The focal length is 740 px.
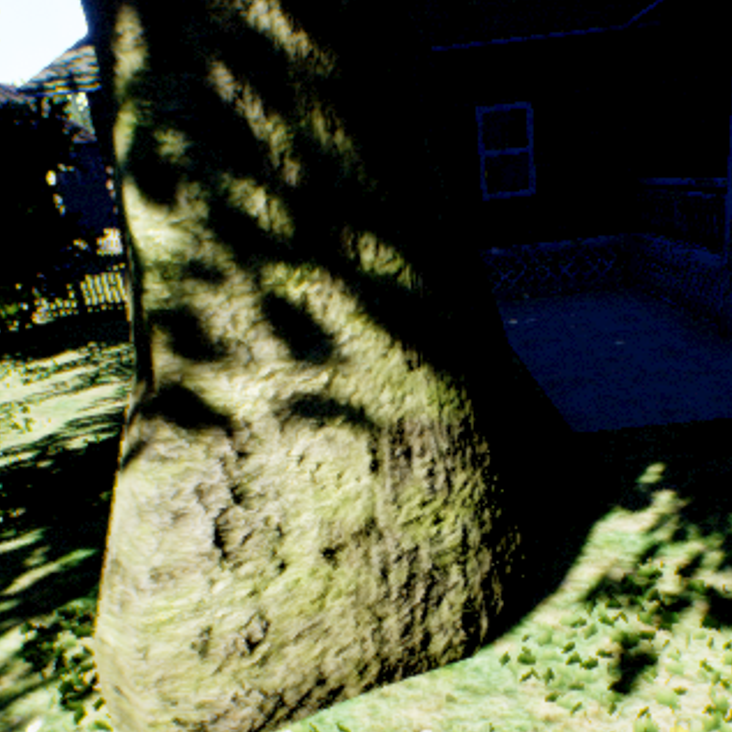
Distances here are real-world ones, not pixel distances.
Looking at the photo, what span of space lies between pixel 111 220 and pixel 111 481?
194 ft

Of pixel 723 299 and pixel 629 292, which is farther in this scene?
pixel 629 292

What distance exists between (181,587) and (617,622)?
2497 mm

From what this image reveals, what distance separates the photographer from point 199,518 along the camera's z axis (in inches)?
143

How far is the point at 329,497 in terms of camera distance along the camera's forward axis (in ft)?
12.2

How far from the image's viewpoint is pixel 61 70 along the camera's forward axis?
15.0 m

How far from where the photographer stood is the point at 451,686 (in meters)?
3.74

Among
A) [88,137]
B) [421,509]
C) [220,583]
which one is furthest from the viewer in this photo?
[88,137]

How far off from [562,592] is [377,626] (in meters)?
1.44

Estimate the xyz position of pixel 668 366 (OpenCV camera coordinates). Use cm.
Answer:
(390, 4, 935)

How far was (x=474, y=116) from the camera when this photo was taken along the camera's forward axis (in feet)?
48.6

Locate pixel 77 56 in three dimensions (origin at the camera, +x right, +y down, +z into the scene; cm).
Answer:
(-526, -549, 1581)

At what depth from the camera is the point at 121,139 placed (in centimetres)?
378

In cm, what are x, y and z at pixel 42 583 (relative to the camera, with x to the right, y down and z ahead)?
(-248, 171, 572)

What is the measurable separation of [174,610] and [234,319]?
1431 mm

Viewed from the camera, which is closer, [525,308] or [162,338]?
[162,338]

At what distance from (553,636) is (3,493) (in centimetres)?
623

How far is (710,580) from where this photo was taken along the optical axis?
438 centimetres

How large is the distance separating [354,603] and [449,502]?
0.74 metres

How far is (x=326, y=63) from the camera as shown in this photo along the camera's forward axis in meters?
3.68

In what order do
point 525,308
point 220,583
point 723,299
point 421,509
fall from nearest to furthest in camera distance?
1. point 220,583
2. point 421,509
3. point 723,299
4. point 525,308

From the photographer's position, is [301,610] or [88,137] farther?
[88,137]

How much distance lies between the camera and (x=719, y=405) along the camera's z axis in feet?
25.0
